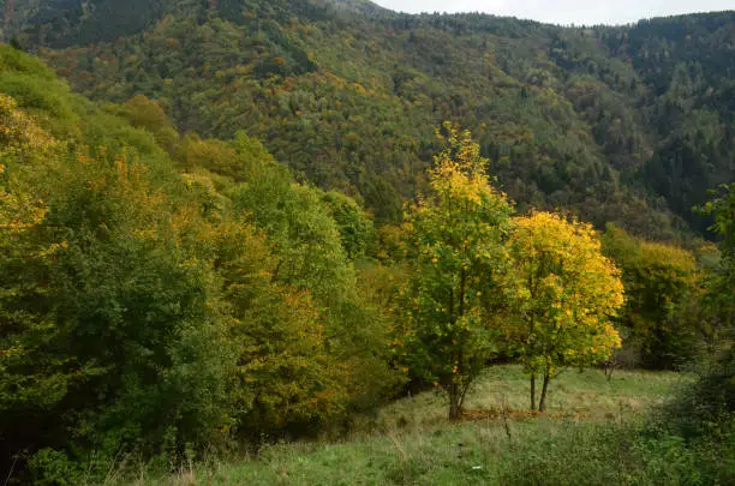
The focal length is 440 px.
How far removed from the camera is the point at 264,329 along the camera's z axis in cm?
1978

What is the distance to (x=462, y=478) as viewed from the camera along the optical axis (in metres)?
8.21

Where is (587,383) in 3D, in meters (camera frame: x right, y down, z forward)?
(18.28, 11.66, 36.53)

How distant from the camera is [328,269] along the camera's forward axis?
93.9 feet

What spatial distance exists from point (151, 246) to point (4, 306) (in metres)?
4.47

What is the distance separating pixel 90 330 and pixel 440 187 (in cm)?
1162

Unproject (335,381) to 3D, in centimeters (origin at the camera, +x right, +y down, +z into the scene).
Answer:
(-161, 697, 2223)

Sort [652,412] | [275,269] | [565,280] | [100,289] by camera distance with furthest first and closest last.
[275,269]
[565,280]
[100,289]
[652,412]

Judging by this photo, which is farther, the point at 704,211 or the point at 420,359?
the point at 420,359

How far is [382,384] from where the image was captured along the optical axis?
27.2 meters

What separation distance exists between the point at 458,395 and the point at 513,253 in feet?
20.0

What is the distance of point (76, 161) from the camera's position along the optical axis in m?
18.4

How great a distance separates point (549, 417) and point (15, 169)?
2409 centimetres

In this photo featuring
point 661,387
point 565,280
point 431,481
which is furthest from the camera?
point 661,387

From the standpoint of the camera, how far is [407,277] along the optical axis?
1692 cm

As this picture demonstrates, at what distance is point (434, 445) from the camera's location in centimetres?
1080

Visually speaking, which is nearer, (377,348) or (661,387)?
(377,348)

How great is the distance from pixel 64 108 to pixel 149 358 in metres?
39.8

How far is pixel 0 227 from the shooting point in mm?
11164

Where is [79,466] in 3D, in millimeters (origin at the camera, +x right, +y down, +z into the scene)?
(-7967, 6187, 12195)

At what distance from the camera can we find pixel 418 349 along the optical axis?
1548 cm

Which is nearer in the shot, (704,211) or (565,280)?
(704,211)

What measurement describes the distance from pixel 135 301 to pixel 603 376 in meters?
40.3
